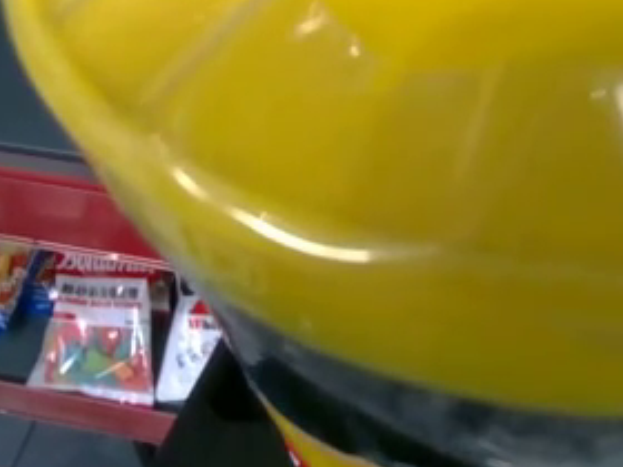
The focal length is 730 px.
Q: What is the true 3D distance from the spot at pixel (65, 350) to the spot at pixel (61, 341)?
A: 1.0 centimeters.
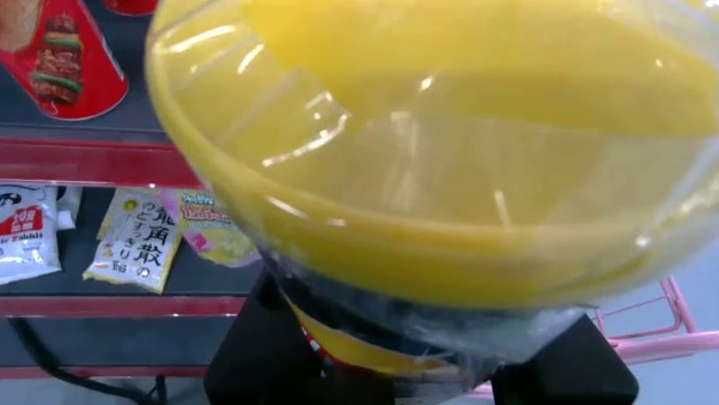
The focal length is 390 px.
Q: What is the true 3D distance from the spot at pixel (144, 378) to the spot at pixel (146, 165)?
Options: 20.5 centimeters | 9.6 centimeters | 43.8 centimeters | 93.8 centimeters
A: 93.8 centimeters
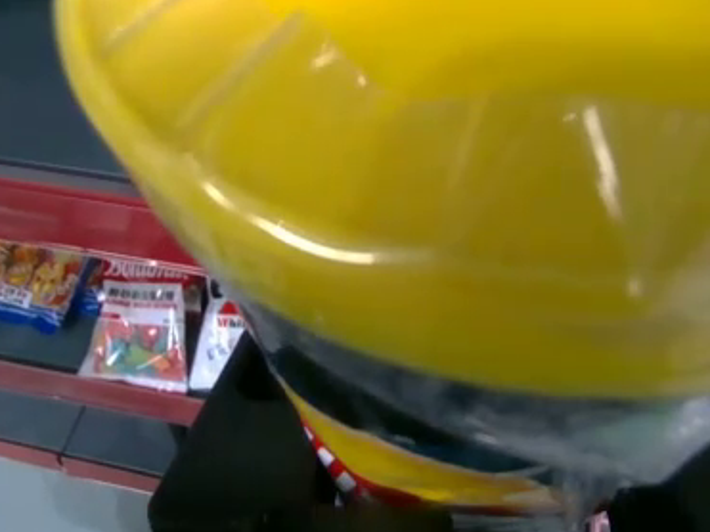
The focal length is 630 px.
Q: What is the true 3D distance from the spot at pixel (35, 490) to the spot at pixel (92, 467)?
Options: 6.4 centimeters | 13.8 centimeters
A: 13.8 centimeters
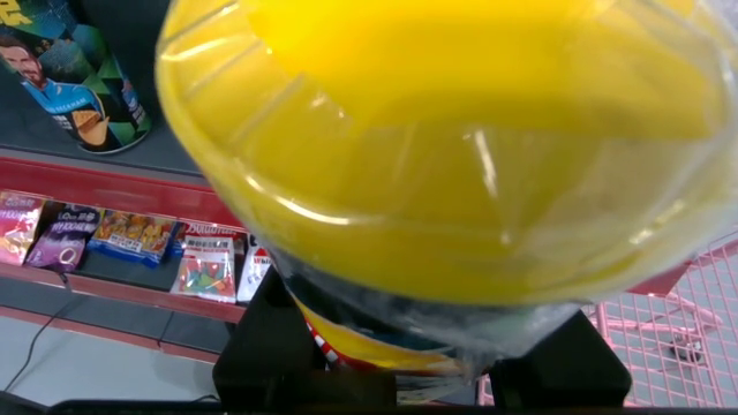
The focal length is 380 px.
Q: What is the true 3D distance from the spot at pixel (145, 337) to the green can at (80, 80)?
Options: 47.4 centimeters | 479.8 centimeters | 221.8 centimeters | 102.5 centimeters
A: 102.5 centimeters
